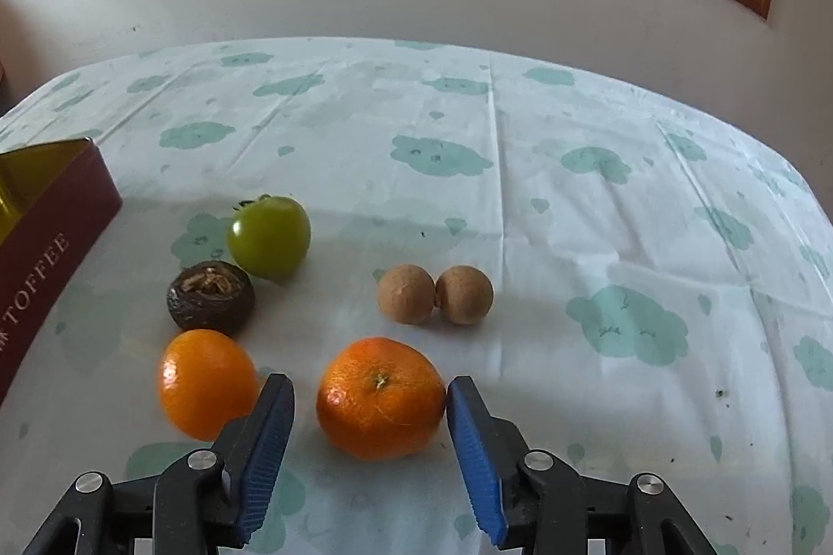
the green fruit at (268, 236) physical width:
3.4 centimetres.
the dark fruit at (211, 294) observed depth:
14.6 centimetres.
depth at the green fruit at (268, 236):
15.5 centimetres.
